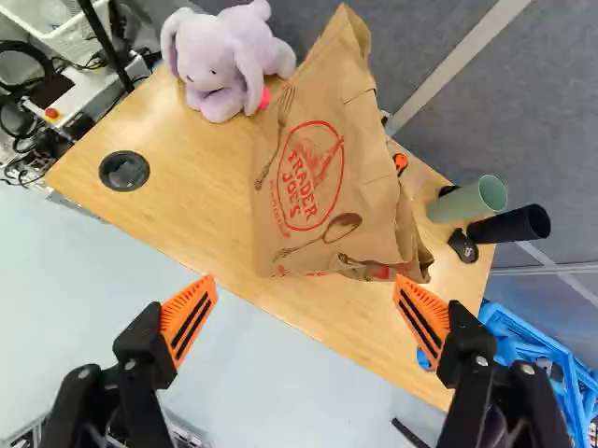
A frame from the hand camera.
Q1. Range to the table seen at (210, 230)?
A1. Approx. 19.4 in.

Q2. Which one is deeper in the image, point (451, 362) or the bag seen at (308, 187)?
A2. The bag seen at (308, 187).

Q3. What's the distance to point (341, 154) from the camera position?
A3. Approx. 12.3 in.

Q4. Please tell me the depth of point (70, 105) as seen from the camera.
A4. Approx. 24.7 in.

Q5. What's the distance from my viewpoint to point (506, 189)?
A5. Approx. 26.0 in.

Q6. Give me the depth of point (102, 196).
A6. Approx. 17.6 in.

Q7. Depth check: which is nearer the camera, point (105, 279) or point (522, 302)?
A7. Point (105, 279).

